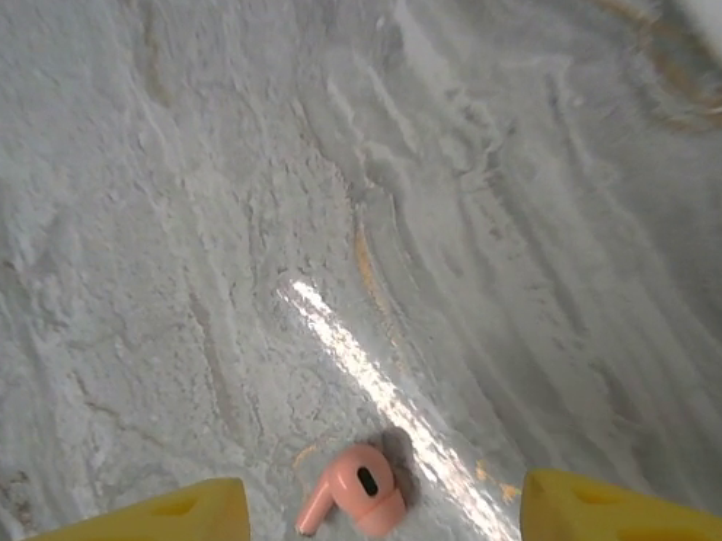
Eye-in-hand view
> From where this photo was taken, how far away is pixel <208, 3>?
16.9 centimetres.
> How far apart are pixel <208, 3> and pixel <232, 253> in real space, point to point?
7.4 centimetres.
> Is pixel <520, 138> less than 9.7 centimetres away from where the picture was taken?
No.
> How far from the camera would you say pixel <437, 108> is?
13.4 centimetres.
